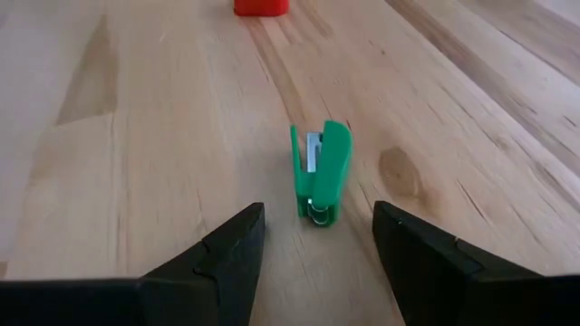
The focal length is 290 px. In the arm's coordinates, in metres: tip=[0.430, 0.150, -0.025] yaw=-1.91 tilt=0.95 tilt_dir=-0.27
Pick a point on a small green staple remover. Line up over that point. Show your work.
Small green staple remover: pixel (322, 174)
Spot straight below the gripper: (323, 214)
Error right in the picture: about 0.000 m
Error up in the picture: about 0.009 m
Picture right, in the arm's axes = (cos(yaw), sin(yaw)) = (cos(-1.91), sin(-1.91)) = (-0.333, -0.943)
Picture up, in the arm's axes = (-sin(yaw), cos(yaw)) = (0.943, -0.333)
Move = error right * picture right + error up * picture up = 0.000 * (-0.333, -0.943) + 0.009 * (0.943, -0.333) = (0.008, -0.003) m
Goal = tip + move = (0.430, 0.150) + (0.008, -0.003) = (0.438, 0.147) m
Distance to move = sqrt(0.008^2 + (-0.003)^2) = 0.009 m
Already lined up (within 0.02 m)? 0.009 < 0.02, so yes
